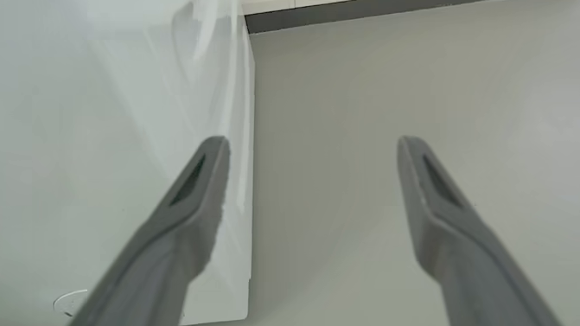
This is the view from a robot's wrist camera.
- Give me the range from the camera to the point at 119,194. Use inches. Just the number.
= 11.5
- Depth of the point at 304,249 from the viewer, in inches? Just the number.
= 21.9
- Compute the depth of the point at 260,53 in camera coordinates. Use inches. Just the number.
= 33.7
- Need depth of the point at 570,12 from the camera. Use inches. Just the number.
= 31.0
